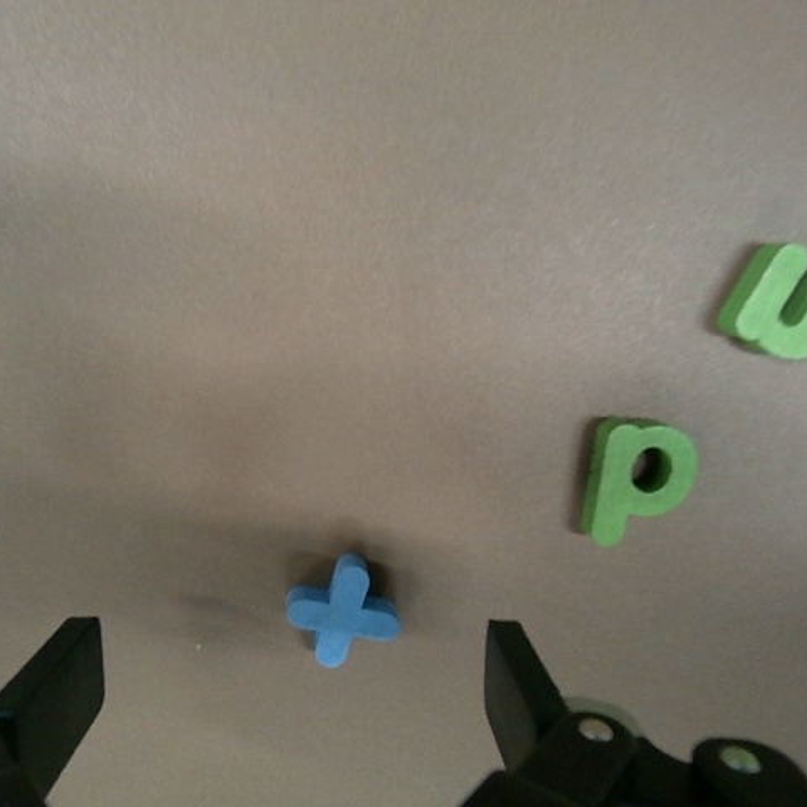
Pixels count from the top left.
Measure how far the small green letter at (x=619, y=495) is from the gripper's fingertips.
A) 52 mm B) 91 mm
B
